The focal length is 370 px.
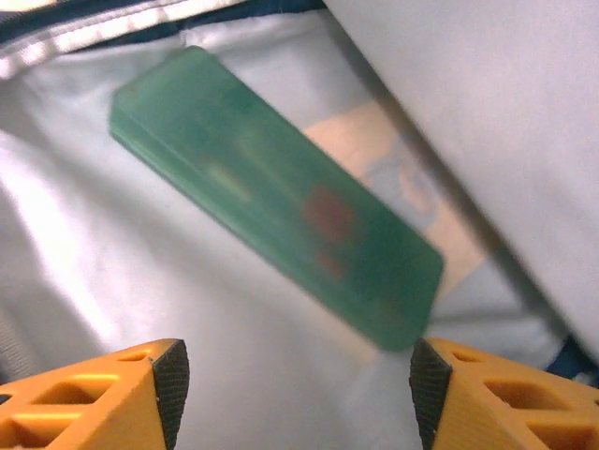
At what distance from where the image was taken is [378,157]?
0.266 meters

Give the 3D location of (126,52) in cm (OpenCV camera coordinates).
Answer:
(-9.2, -9.2, 19.8)

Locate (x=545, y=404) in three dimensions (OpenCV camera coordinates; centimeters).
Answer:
(4.5, 3.3, 6.6)

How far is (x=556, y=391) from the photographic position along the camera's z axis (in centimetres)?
6.5

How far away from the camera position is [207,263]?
7.67 inches

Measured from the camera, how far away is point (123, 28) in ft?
0.597

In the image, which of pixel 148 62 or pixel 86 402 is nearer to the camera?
pixel 86 402

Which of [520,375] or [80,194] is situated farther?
[80,194]

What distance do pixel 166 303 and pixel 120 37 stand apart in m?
0.138

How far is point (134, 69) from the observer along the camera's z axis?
201mm

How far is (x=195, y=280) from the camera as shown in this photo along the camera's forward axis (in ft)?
0.620

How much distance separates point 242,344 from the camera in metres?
0.189

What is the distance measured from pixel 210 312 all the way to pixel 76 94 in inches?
5.10

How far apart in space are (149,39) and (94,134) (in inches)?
2.45

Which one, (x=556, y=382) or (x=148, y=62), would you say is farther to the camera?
(x=148, y=62)

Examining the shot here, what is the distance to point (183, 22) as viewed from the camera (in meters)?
0.207

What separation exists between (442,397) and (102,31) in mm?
205
